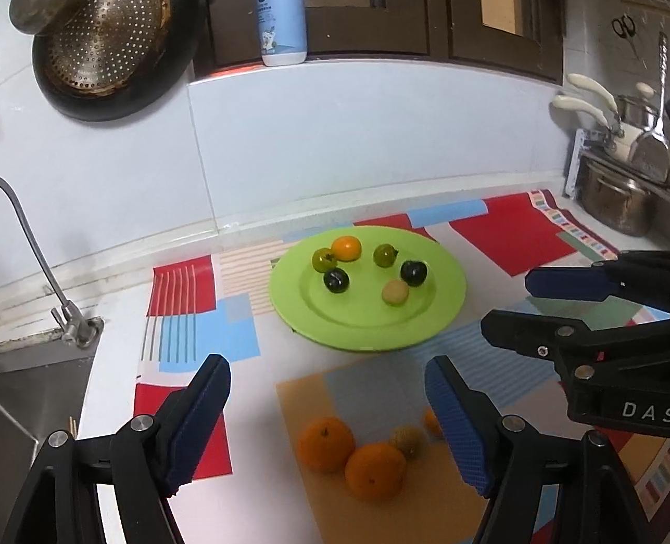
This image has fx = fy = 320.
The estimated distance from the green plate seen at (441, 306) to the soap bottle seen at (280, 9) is 39 centimeters.
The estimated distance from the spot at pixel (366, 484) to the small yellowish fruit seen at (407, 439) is 4 centimeters.
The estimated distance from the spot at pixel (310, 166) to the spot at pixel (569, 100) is 51 centimeters.
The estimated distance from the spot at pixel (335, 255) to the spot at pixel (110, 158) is 32 centimeters.
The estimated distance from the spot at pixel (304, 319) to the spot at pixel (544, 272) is 22 centimeters.
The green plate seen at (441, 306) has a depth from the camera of 31 centimeters.
